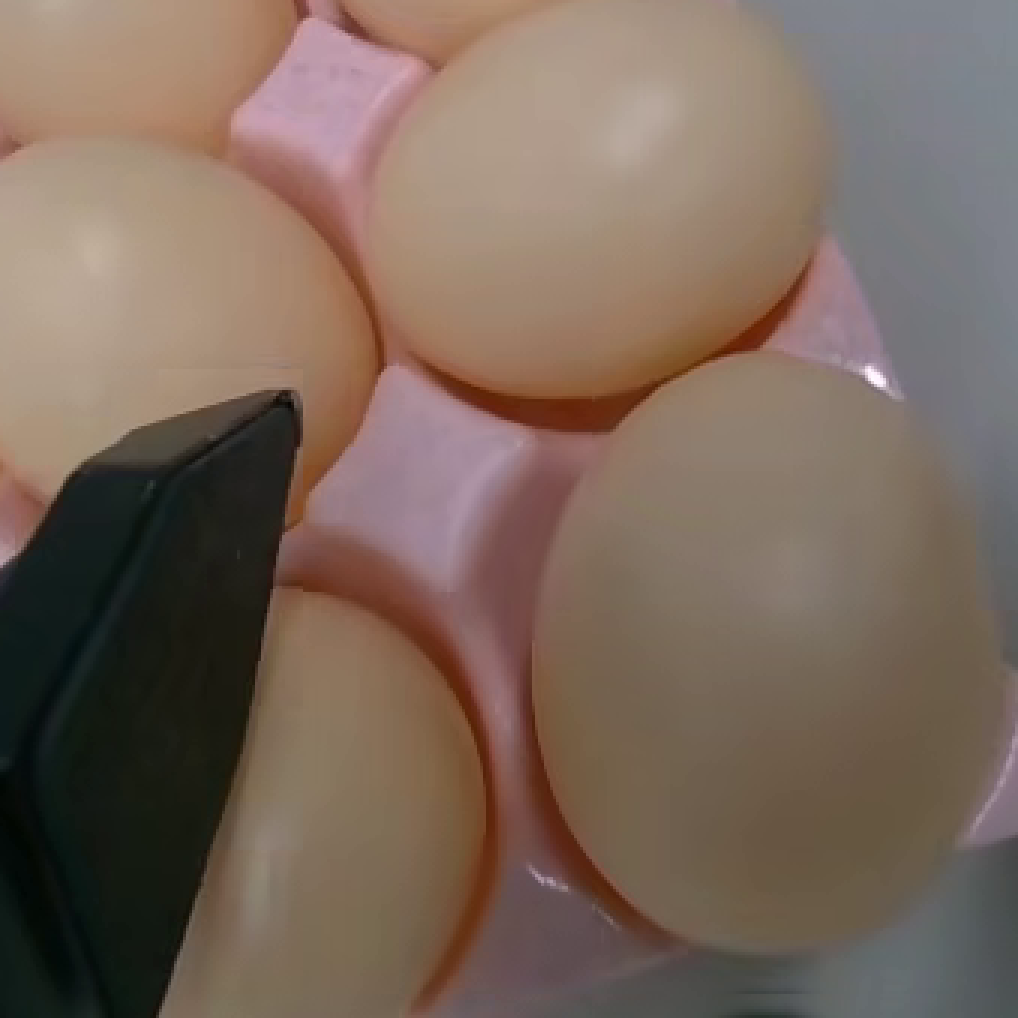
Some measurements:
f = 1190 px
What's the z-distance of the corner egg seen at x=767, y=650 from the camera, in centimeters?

8.4 cm, roughly.

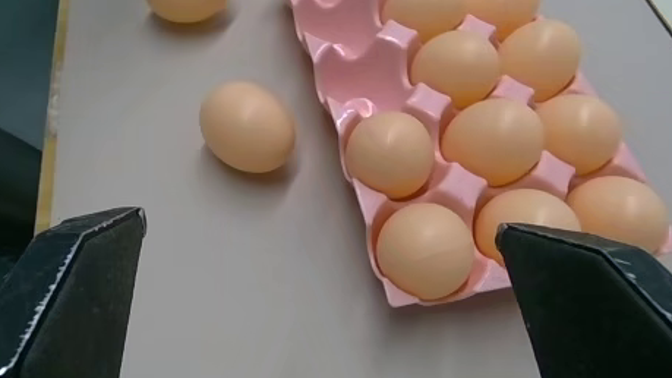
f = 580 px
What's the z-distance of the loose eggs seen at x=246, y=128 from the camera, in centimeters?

25.9 cm, roughly.

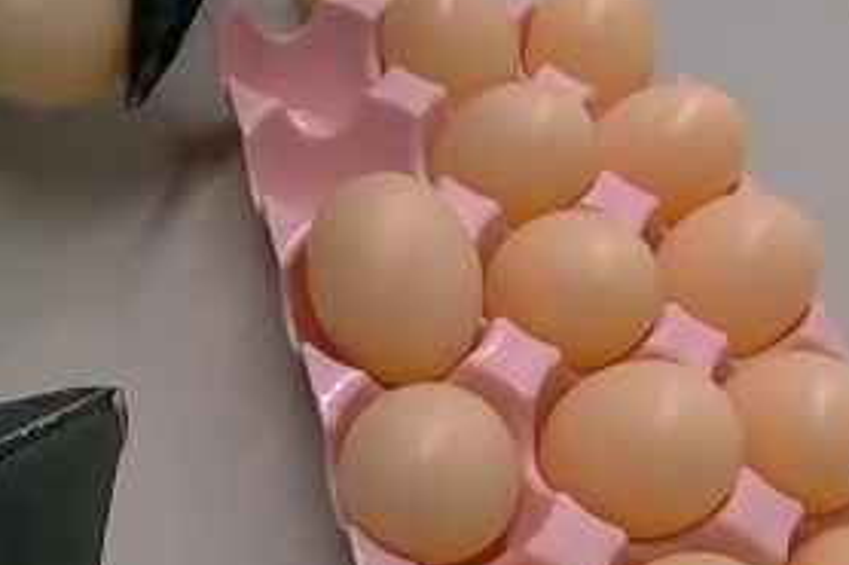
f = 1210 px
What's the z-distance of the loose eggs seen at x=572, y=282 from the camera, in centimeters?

28.0 cm, roughly.

